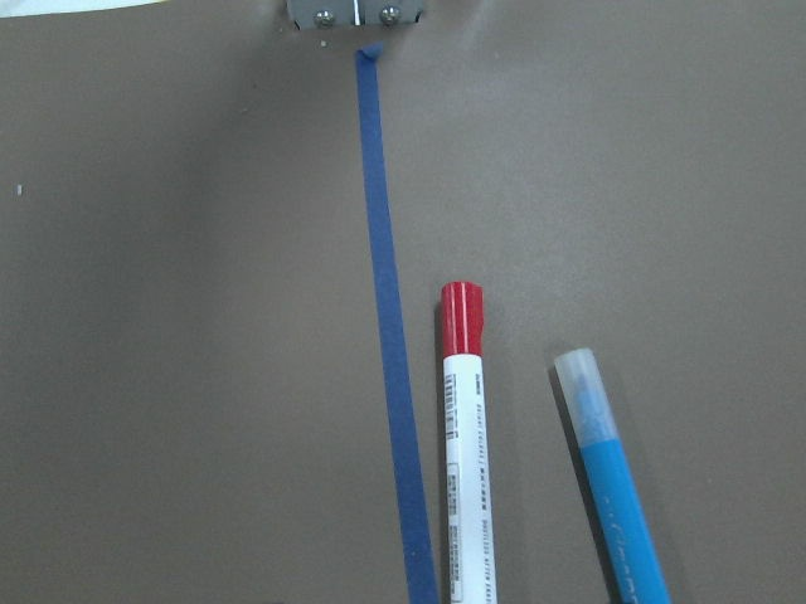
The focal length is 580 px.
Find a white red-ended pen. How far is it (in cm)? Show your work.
Position in the image: (471, 554)
Edge pixels: (445, 444), (486, 442)
Span in the image = sqrt((486 - 445)**2 + (444 - 442)**2) = 41 px
True span ~ 1.5 cm
Distance from the camera = focal length * true span / span in the image = 580 * 1.5 / 41 = 21.2 cm
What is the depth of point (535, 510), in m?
0.216
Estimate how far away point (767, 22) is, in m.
0.315
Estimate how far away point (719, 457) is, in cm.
22.4
